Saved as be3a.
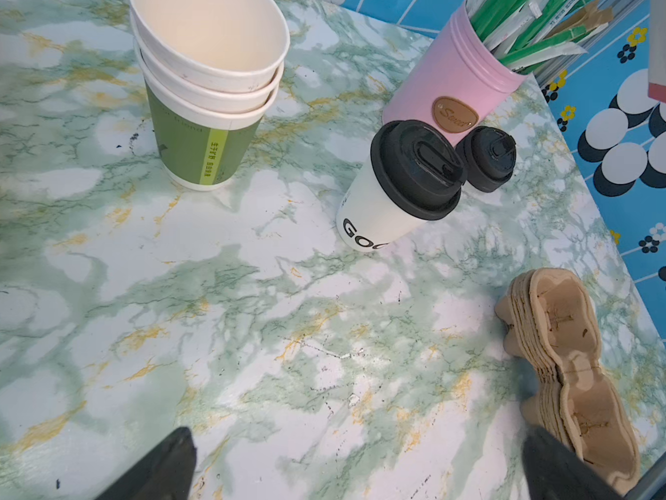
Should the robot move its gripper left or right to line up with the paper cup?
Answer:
left
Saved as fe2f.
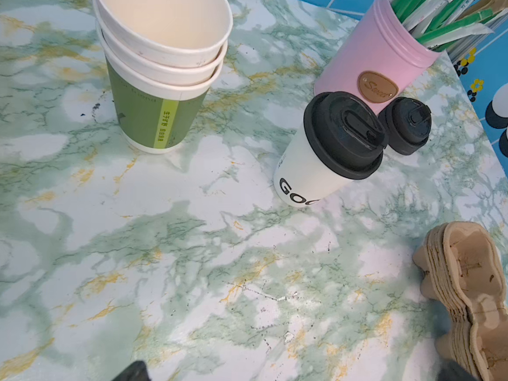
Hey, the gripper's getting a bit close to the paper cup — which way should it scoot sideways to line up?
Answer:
left
